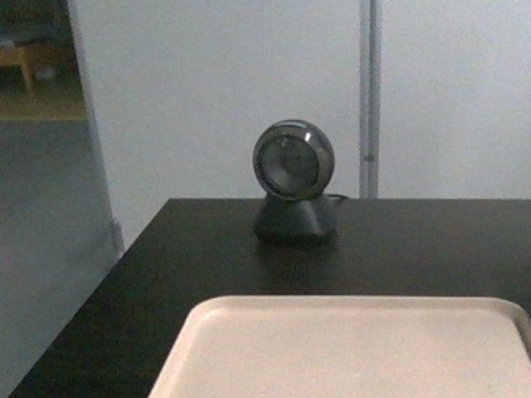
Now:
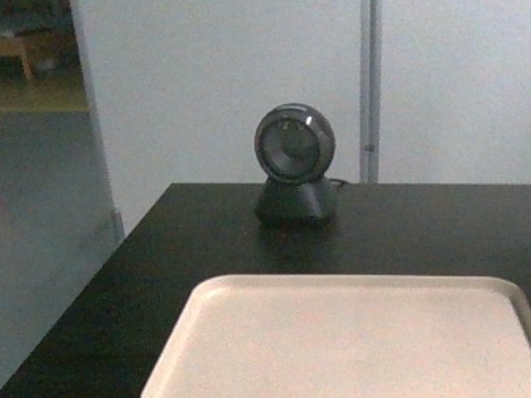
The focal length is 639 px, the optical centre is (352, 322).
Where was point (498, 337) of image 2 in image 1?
[502, 361]
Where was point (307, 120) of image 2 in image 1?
[306, 137]
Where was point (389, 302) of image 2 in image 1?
[390, 324]
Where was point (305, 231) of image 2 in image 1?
[305, 249]
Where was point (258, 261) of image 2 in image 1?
[257, 280]
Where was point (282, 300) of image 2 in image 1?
[281, 322]
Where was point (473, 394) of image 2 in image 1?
out of view
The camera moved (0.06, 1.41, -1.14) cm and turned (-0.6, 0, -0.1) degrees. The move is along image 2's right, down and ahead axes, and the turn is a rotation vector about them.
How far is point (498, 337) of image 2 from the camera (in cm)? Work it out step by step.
Match in image 1: (502, 361)
Lens distortion: small
Without the rotation = (502, 361) rotated by (0.6, 0, 0.1) degrees = (502, 355)
Shift in y = 355 − 337 = 18 px
Pixels from centre = 355 − 322 = 33 px
Depth = (focal length × move down − pixels from centre × move ahead) / shift = (639 × 1.41 − 33 × (-1.14)) / 18 = (900.99 − (-37.62)) / 18 = 938.61 / 18 = 52.1 cm
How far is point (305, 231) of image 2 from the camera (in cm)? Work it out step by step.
Match in image 1: (305, 249)
Lens distortion: small
Without the rotation = (305, 249) rotated by (0.6, 0, 0.1) degrees = (305, 242)
Shift in y = 242 − 231 = 11 px
Pixels from centre = 242 − 322 = -80 px
Depth = (focal length × move down − pixels from centre × move ahead) / shift = (639 × 1.41 − (-80) × (-1.14)) / 11 = (900.99 − 91.2) / 11 = 809.79 / 11 = 73.6 cm
